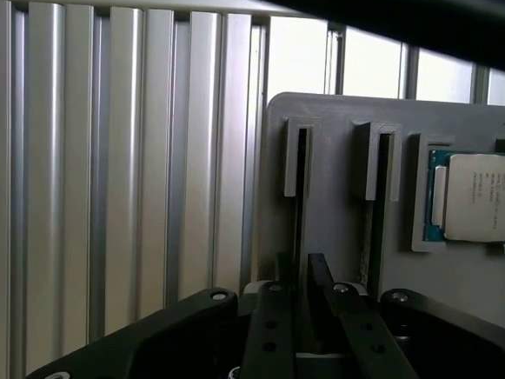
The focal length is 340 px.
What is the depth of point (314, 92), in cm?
17.8
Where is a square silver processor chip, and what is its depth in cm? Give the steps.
Pixel: (485, 182)
Opposite edges: (480, 242), (486, 155)
Apparent size = sqrt((486 - 480)**2 + (242 - 155)**2) = 87 px
True size ~ 4.2 cm
Distance from the camera = focal length * true size / apparent size = 340 * 4.2 / 87 = 16.4 cm
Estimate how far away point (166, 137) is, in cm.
17.8
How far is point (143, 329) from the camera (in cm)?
8.6
